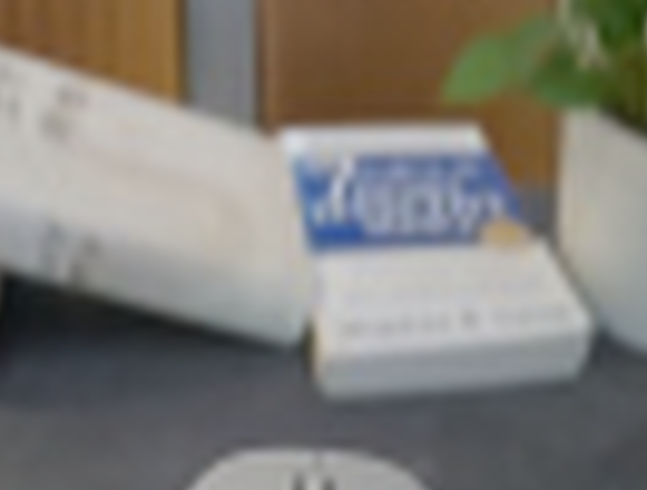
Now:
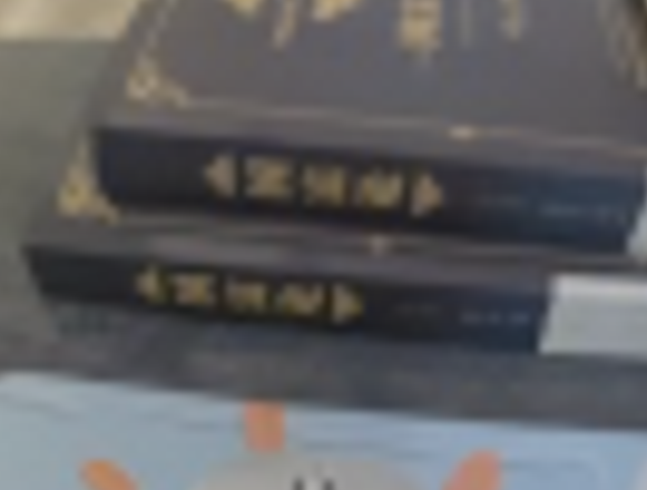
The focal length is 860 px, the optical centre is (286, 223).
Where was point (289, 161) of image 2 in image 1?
out of view
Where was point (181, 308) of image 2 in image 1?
out of view
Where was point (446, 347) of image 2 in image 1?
out of view
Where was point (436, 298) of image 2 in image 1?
out of view
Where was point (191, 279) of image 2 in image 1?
out of view
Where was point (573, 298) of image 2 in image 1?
out of view
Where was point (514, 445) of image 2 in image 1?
out of view
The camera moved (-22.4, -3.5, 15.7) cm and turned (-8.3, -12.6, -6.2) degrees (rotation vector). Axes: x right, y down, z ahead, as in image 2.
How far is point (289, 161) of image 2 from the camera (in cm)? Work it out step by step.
In image 1: out of view, so can't triangulate
Depth by eye ≈ 26.5 cm
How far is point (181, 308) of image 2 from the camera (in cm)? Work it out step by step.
In image 1: out of view, so can't triangulate
Depth by eye ≈ 28.7 cm
